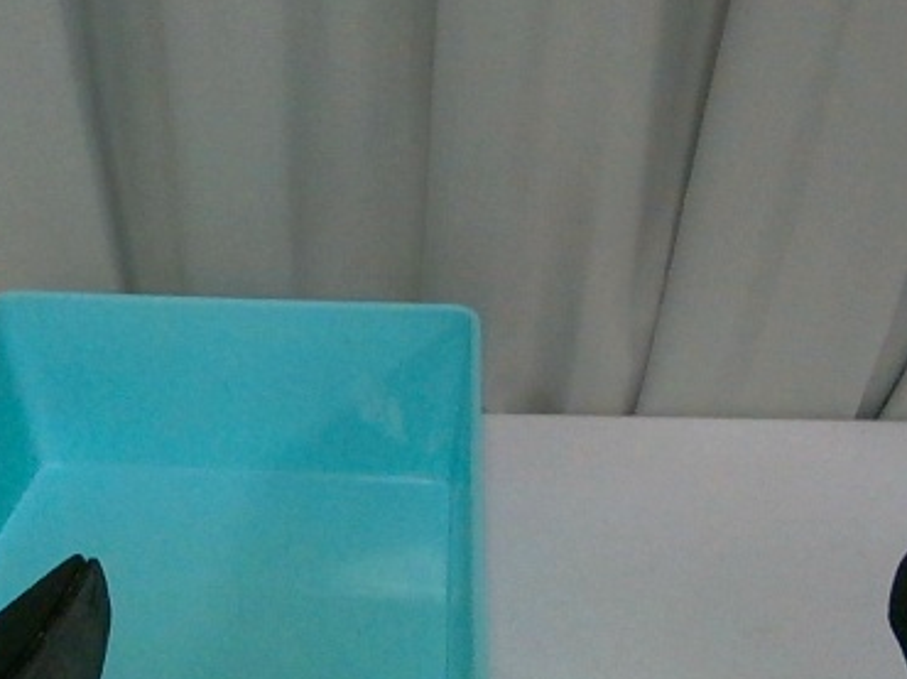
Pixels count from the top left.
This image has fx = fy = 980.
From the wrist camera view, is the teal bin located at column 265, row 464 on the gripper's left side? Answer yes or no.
yes
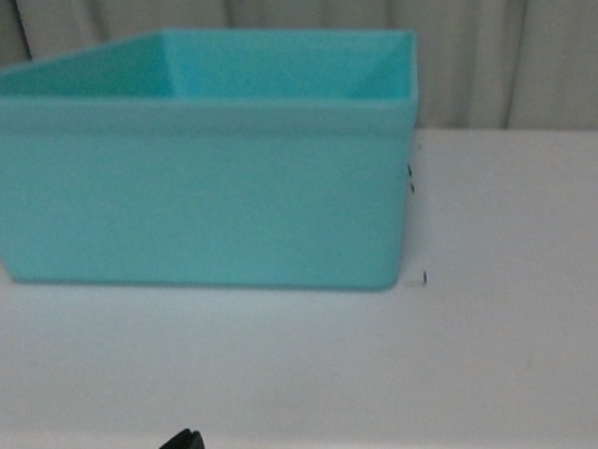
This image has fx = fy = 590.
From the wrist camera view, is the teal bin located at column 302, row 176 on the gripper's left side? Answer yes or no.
yes
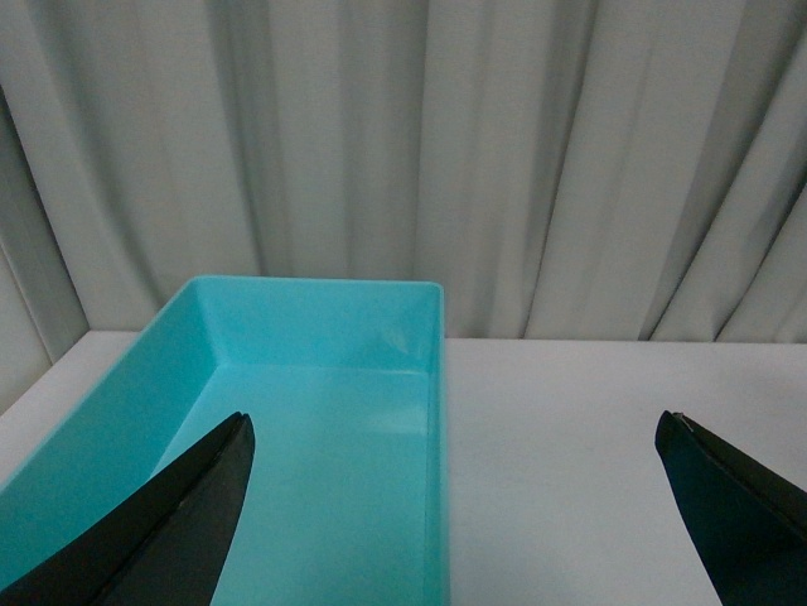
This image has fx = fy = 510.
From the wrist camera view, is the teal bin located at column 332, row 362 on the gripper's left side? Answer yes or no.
yes
